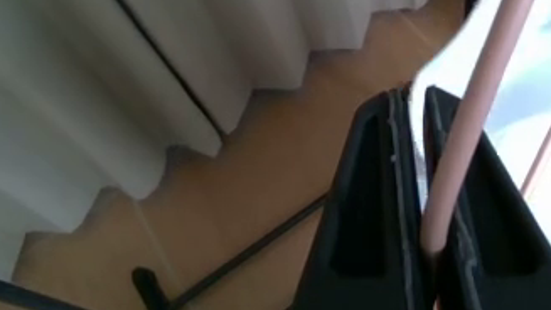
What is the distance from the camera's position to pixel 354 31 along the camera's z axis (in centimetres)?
131.9

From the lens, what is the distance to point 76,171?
1.24 meters

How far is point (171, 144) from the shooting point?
52.67 inches

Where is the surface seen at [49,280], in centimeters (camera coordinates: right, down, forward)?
(-49.6, 28.0, 135.4)

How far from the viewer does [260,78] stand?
1341 millimetres

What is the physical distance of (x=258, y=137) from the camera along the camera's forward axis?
1375 mm

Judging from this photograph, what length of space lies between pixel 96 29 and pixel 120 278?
23.51 inches

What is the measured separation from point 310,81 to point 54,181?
61.4cm

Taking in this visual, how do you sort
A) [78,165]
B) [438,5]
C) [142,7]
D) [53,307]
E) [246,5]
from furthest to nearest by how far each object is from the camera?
[438,5], [78,165], [246,5], [142,7], [53,307]

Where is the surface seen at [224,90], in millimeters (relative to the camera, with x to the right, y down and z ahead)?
(-106, -146, 1262)

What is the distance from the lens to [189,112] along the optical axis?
3.942 feet

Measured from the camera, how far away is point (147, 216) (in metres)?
1.36

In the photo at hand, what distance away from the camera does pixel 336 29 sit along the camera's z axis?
1318 millimetres

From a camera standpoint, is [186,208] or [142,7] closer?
[142,7]

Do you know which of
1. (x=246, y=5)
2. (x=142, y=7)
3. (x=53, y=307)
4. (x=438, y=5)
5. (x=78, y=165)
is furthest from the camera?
(x=438, y=5)

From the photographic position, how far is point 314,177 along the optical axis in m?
1.29

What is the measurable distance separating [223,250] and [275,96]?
401 mm

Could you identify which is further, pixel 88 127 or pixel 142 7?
pixel 88 127

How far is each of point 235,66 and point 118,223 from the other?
1.498 feet

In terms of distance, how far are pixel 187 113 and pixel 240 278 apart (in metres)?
0.37

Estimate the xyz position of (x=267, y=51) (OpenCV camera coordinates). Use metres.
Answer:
(-0.014, -0.230, 1.230)

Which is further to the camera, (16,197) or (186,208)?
(186,208)

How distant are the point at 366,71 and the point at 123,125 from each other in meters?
0.58
